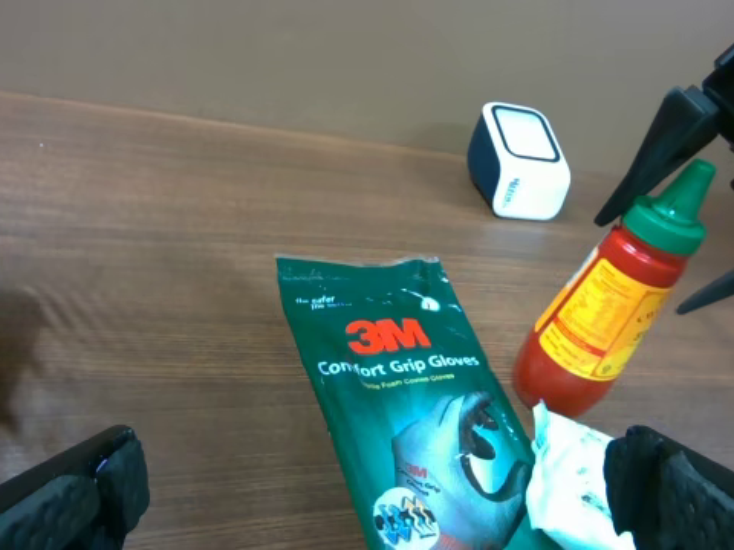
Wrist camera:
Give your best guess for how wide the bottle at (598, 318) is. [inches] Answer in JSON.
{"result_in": 1.9}
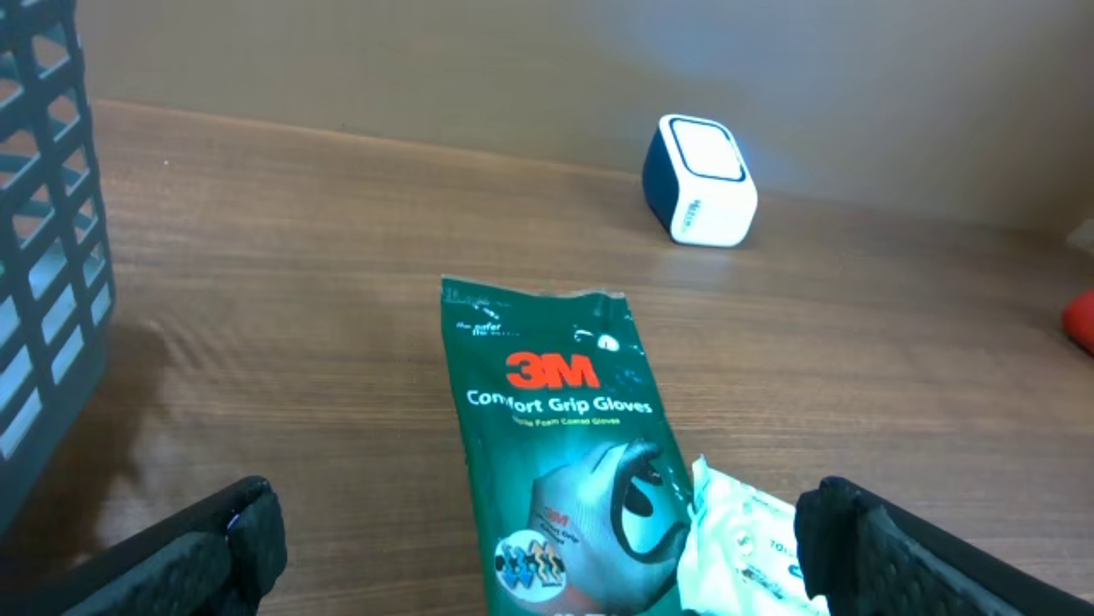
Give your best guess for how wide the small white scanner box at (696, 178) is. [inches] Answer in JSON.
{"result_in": 4.3}
